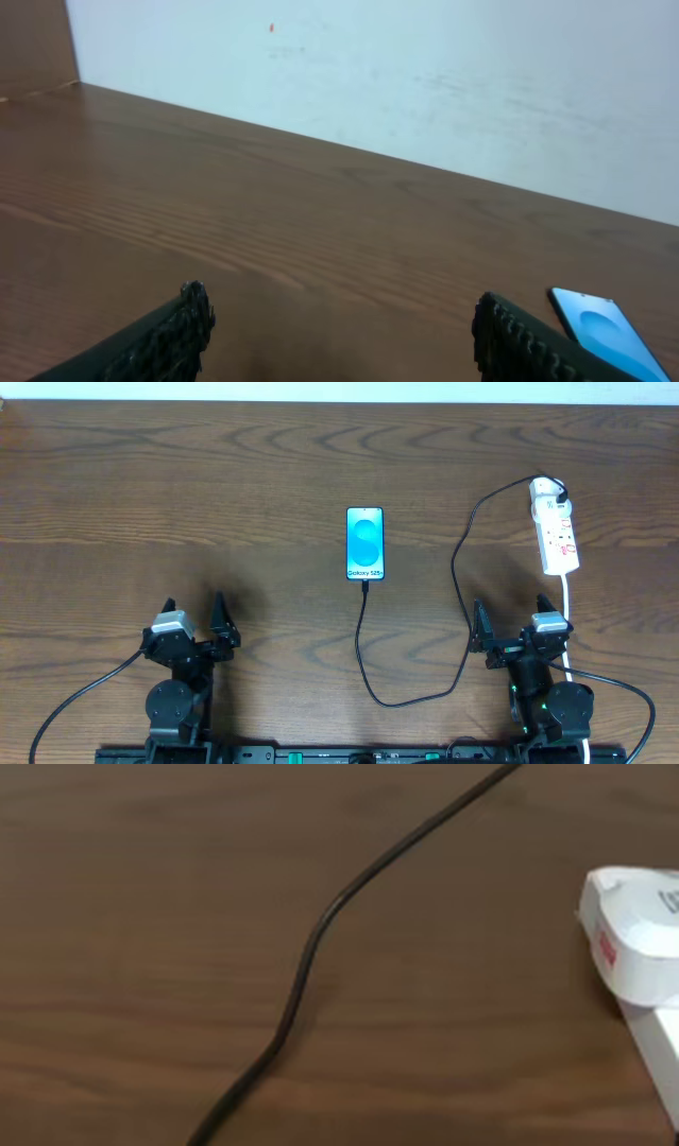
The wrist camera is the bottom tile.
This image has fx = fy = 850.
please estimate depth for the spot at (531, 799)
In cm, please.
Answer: 54.6 cm
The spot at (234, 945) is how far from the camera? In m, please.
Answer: 0.409 m
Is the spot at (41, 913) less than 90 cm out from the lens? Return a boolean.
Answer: true
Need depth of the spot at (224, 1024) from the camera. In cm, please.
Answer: 36.5 cm
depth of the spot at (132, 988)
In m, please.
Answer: 0.382 m
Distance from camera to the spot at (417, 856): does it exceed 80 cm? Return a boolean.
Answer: false
